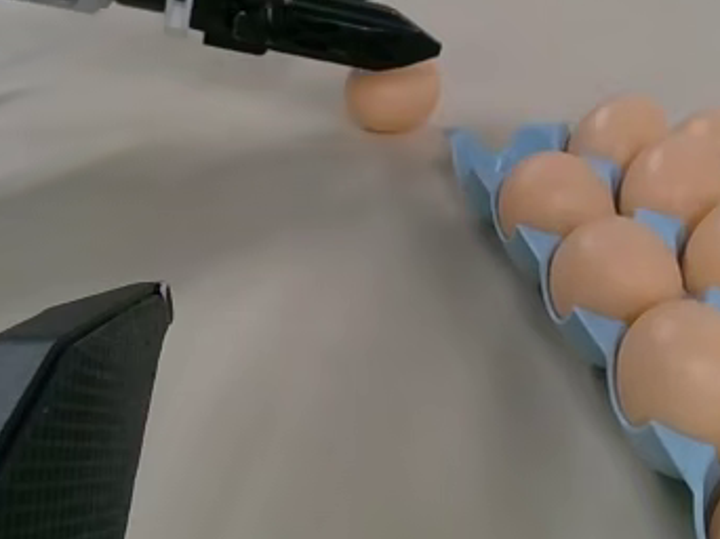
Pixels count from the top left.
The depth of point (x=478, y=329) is 30 centimeters.
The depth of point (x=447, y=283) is 32 centimeters.
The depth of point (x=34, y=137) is 41 centimeters.
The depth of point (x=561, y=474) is 24 centimeters.
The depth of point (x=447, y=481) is 23 centimeters.
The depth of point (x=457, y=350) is 28 centimeters.
